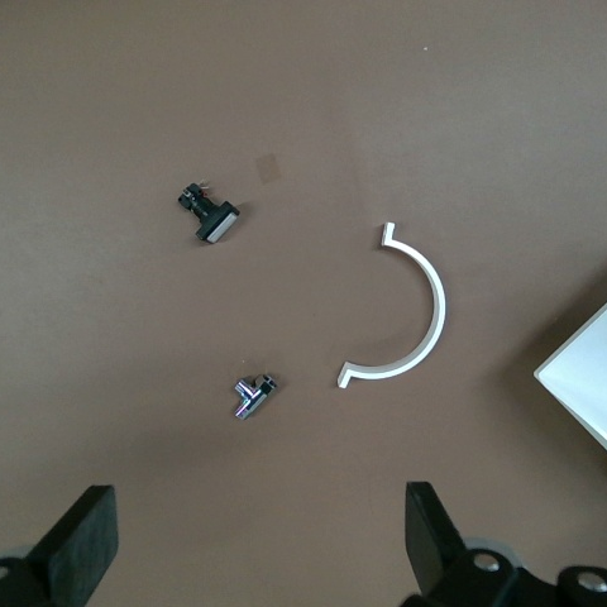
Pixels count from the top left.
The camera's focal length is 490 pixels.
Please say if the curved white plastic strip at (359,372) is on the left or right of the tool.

Right.

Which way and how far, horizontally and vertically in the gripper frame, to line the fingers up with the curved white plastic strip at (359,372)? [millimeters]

Right by 84 mm and down by 45 mm.

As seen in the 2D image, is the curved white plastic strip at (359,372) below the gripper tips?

No.

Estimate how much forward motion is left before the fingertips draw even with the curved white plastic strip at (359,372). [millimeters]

About 397 mm.

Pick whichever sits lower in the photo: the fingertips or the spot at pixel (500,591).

The spot at pixel (500,591).

